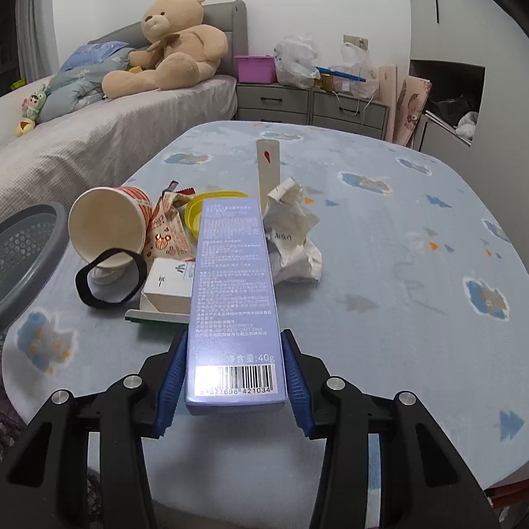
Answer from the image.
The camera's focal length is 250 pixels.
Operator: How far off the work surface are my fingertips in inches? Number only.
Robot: 1.7
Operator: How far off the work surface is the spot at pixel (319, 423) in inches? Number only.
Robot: 3.5
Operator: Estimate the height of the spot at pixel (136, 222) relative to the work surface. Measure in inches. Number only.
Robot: 2.1
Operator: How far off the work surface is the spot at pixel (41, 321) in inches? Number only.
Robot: 0.0
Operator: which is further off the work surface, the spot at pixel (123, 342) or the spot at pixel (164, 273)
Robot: spot at pixel (164, 273)
